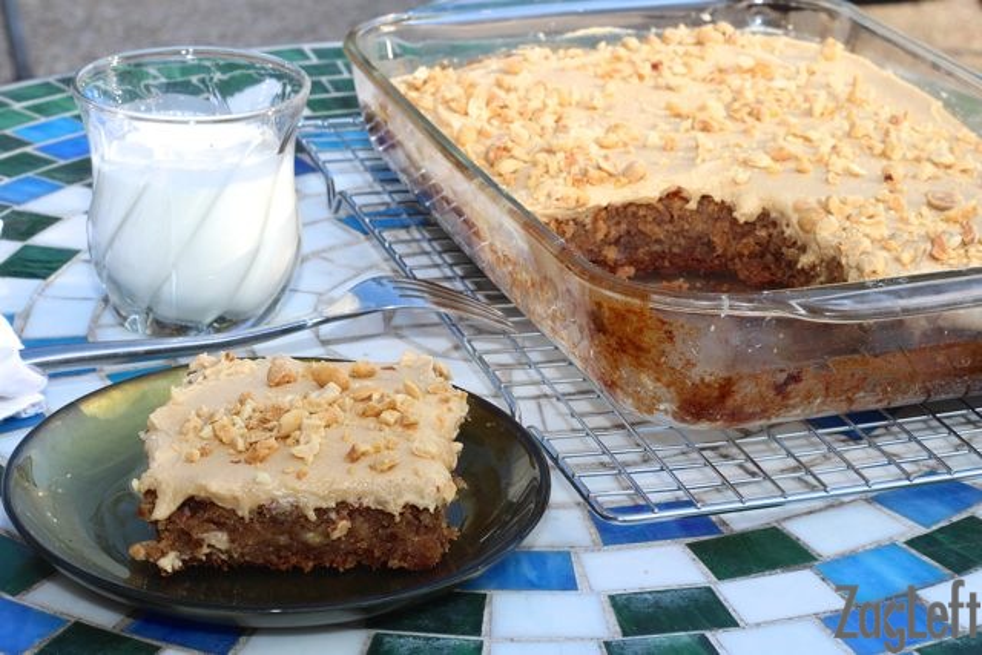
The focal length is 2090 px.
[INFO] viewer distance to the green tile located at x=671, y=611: 578 millimeters
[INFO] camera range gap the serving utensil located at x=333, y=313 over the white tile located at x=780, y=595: 134 millimeters
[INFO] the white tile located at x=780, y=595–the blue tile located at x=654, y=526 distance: 49 millimeters
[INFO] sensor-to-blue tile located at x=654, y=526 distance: 618 millimeters
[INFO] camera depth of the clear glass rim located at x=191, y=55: 757 millimeters
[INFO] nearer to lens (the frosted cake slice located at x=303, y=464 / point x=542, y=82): the frosted cake slice located at x=303, y=464
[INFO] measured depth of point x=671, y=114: 857 millimeters
